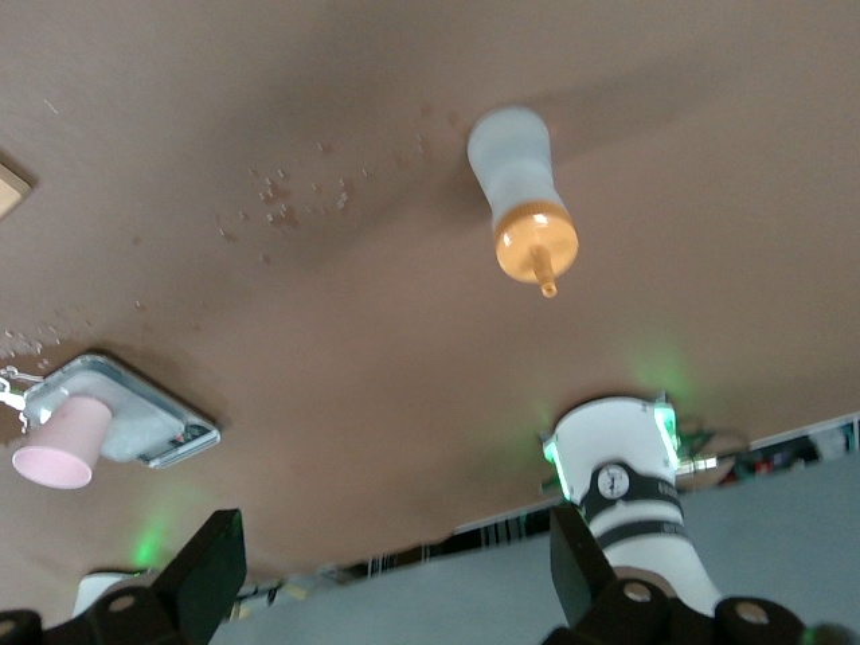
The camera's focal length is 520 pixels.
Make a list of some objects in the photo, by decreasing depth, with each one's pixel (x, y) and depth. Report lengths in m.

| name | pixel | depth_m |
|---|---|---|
| pink cup | [63, 453] | 0.547 |
| clear bottle with orange cap | [508, 148] | 0.394 |

